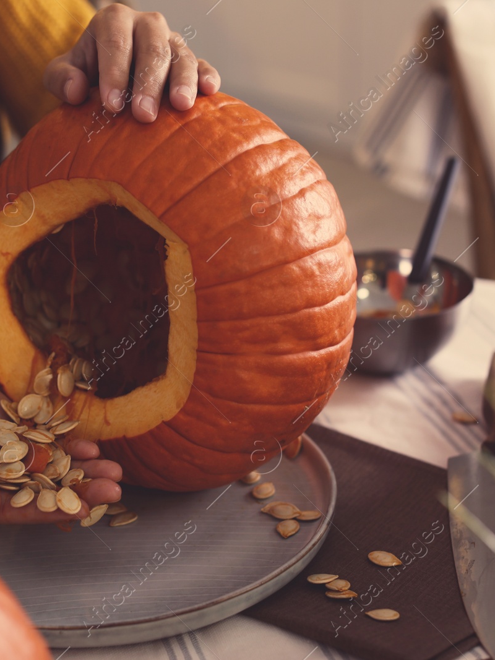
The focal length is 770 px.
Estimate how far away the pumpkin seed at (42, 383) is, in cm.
74.7
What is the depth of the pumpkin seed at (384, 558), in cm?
62.7
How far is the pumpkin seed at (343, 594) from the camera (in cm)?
59.0
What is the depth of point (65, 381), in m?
0.732
